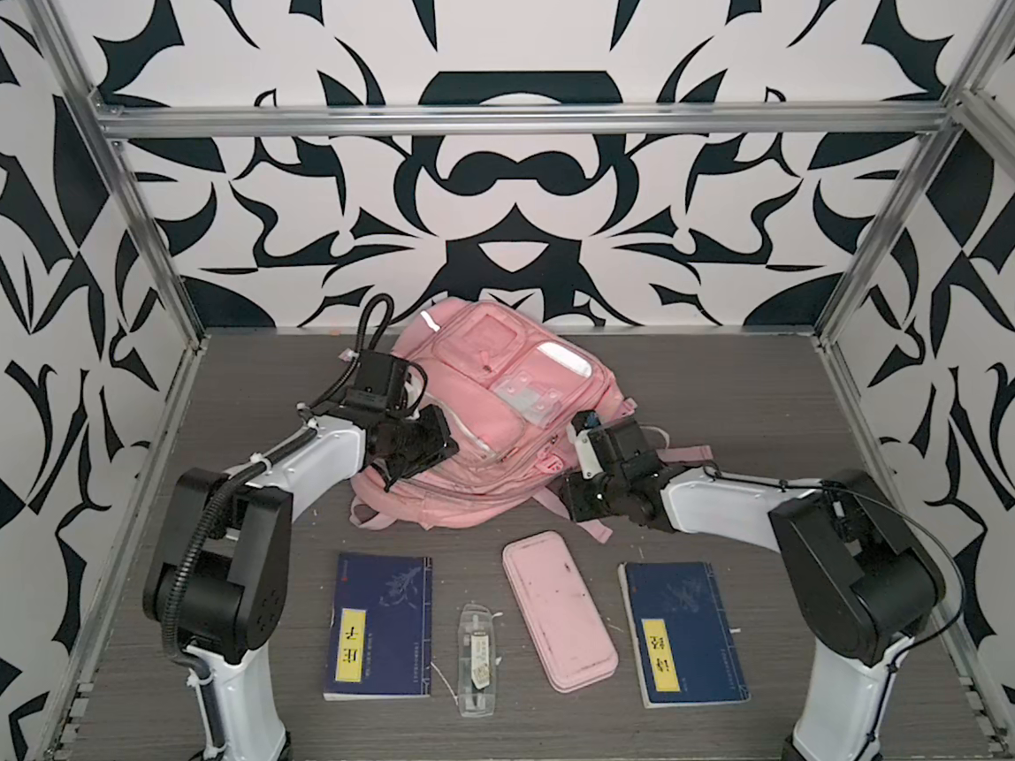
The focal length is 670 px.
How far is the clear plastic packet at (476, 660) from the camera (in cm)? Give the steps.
True size ~ 14.3 cm
Endpoints: (476, 601), (476, 719)
Size in pixels = 719 - 601 = 118 px
Distance from the camera = focal length * true size / size in pixels = 670 * 14.3 / 118 = 81.2 cm
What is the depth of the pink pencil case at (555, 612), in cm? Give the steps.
True size ~ 22.1 cm
Endpoints: (516, 534), (594, 689)
Size in pixels = sqrt((594 - 516)**2 + (689 - 534)**2) = 174 px
Distance from the camera = focal length * true size / size in pixels = 670 * 22.1 / 174 = 85.1 cm
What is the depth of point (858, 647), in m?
0.515
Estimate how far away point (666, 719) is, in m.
0.819
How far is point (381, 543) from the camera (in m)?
0.972
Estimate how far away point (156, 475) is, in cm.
109.2
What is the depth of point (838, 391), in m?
1.207
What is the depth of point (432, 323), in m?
1.191
